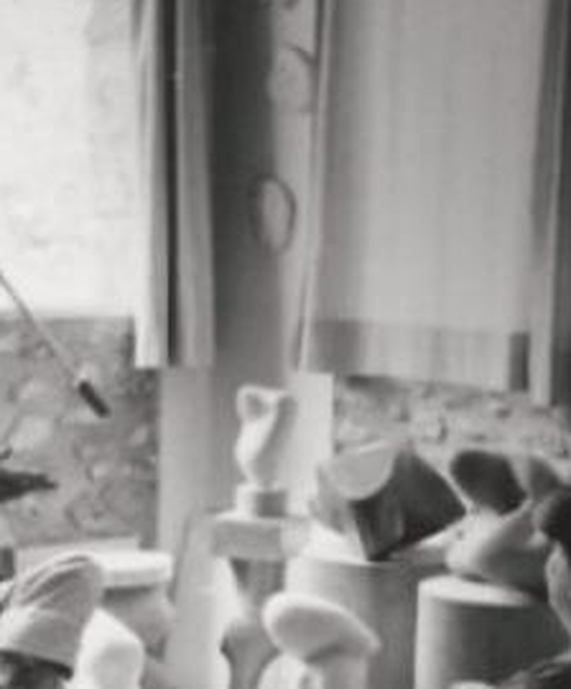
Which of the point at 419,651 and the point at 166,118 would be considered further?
the point at 166,118

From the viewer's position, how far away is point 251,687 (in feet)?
20.0

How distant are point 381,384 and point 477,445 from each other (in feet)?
1.57

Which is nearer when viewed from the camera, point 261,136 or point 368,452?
point 368,452

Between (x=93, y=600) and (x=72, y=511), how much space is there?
2244 millimetres

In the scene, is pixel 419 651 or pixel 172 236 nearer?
pixel 419 651

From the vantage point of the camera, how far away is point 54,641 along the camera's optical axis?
4.45m

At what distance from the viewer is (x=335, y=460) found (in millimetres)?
5706

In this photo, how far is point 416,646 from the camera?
5.49m

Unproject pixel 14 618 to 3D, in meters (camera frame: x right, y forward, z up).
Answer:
(-0.54, 4.49, -0.55)

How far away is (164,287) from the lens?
6.74 m

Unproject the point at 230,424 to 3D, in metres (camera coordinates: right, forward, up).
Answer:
(-0.17, 6.96, -0.25)

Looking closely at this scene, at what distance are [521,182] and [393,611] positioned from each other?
3.92 feet

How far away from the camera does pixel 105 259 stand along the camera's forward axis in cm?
675

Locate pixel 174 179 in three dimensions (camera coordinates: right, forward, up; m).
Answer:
(-0.33, 6.72, 0.48)

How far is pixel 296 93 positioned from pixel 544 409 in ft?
4.47

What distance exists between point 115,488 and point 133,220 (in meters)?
0.81

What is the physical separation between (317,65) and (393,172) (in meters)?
0.44

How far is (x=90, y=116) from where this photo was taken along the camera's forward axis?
6.61 meters

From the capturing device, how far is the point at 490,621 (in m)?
5.08

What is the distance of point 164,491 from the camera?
22.7 feet
